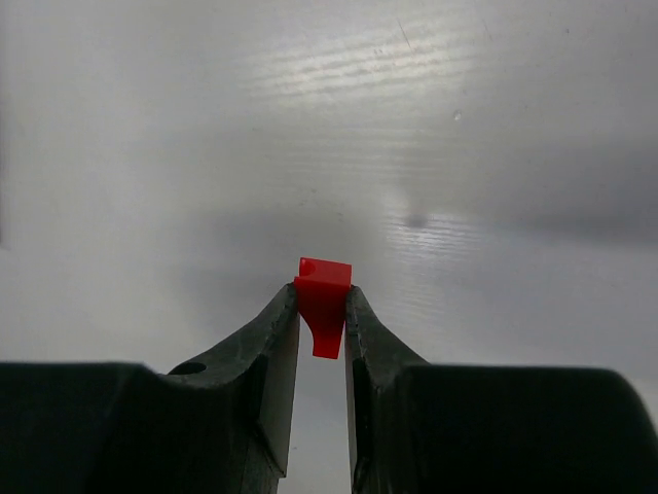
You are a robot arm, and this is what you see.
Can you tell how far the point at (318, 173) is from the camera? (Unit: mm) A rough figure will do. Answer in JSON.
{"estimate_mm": 208}
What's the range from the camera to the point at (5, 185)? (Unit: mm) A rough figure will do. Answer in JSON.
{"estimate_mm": 337}
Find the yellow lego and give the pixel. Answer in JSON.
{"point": null}
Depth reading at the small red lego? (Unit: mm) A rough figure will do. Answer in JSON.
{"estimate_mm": 144}
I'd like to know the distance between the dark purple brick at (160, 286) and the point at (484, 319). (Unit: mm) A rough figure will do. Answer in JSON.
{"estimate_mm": null}
